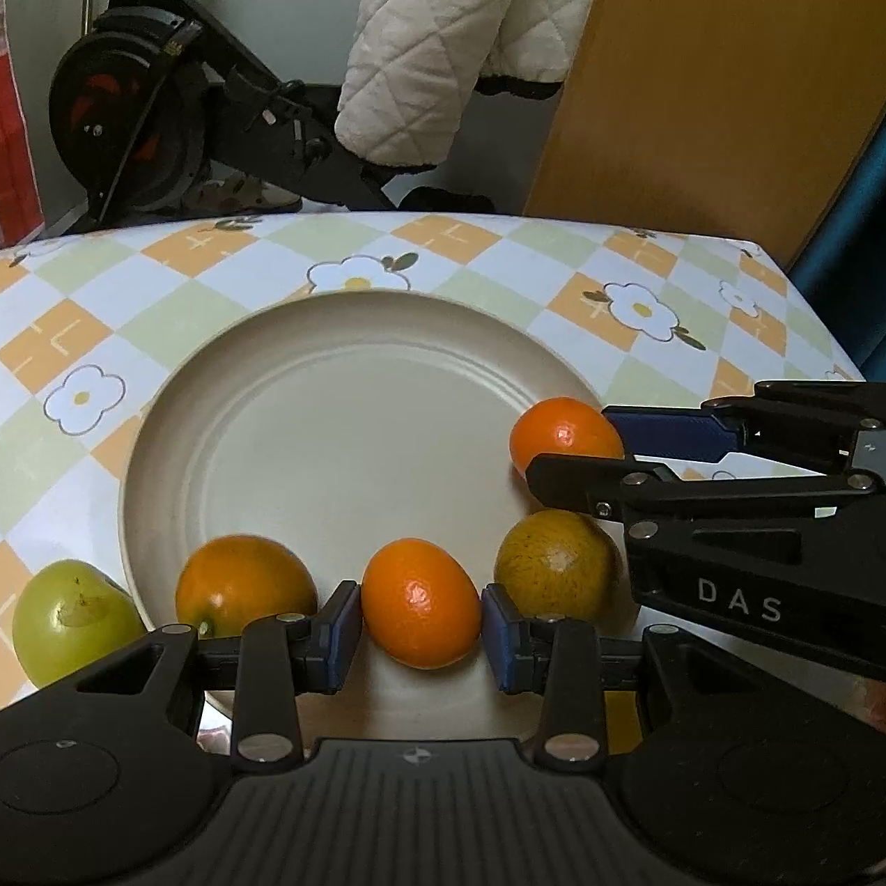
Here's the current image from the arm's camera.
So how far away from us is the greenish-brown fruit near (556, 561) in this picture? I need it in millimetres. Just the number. 156
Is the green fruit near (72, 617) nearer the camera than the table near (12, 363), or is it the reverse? green fruit
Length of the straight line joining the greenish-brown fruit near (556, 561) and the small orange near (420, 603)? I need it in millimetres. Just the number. 46
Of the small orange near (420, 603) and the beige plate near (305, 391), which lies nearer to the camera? small orange
